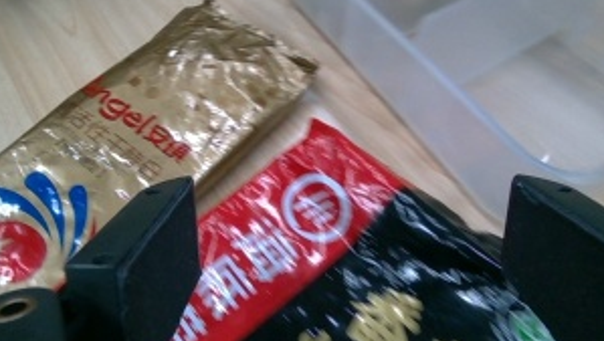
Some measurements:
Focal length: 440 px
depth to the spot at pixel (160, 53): 21 cm
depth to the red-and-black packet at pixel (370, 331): 14 cm
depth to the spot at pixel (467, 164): 19 cm
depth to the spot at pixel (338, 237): 16 cm
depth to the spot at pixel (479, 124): 17 cm
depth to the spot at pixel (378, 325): 15 cm
